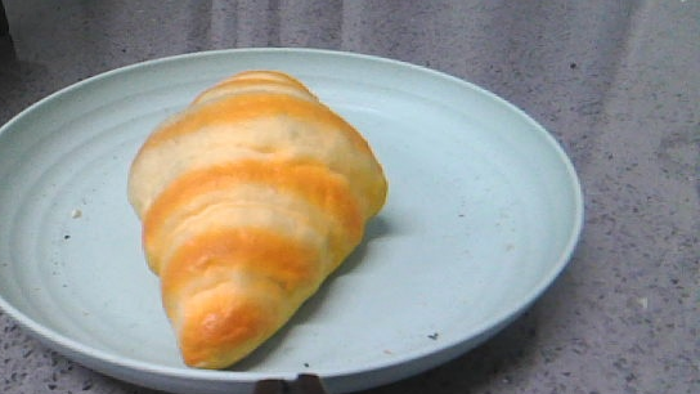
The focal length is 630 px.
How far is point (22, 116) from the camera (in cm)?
24.1
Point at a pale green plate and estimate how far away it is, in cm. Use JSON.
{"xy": [483, 254], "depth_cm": 21.5}
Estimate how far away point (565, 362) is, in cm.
18.3
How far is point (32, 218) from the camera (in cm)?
22.7
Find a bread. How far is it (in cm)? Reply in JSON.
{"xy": [251, 209], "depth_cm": 17.8}
